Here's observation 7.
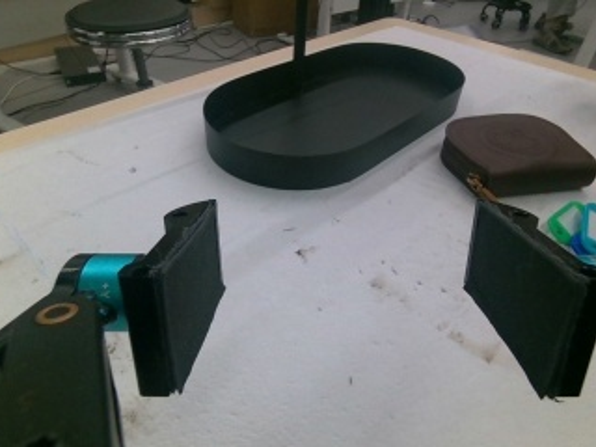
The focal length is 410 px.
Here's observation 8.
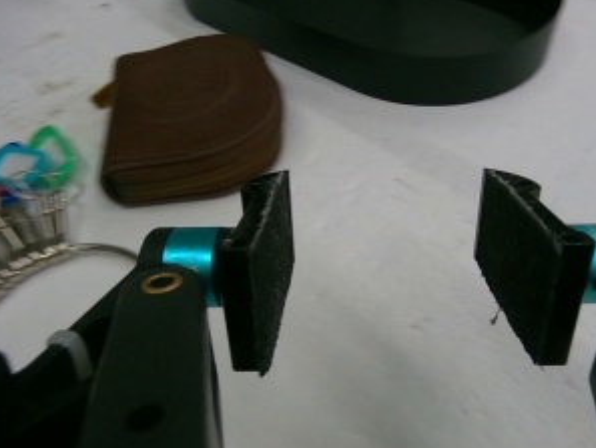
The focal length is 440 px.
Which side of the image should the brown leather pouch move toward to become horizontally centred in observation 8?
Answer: Right.
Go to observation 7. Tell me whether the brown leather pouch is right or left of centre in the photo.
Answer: Right.
